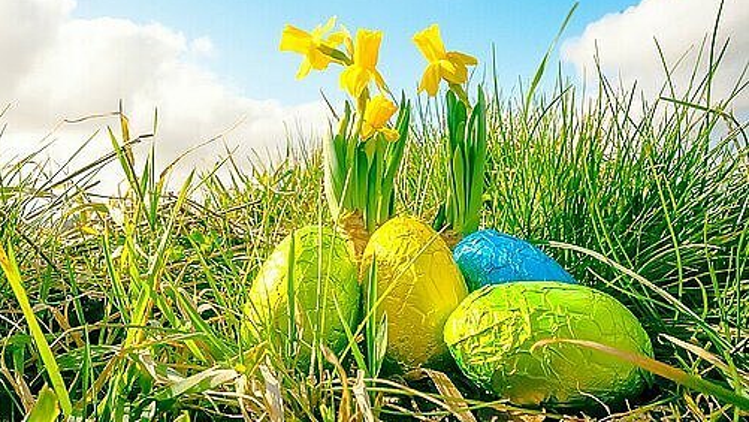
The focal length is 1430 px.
What's the range from the camera to the yellow foil egg at x=413, y=288?
approx. 765 mm

What is the true length of the yellow foil egg at x=413, y=288, not its size in pixels?
approx. 80 mm

Would you say the yellow foil egg at x=413, y=288 is wider than 30 mm? Write 1 for yes and 0 for no.
1

Work out how long the green wrapped egg at x=553, y=365 is.
approx. 105 mm

How wide is the green wrapped egg at x=553, y=365, for grasping purposes?
approx. 63 mm

What's farther from the viewpoint: the green leaf at x=27, y=313 or the blue foil egg at x=504, y=261?
the blue foil egg

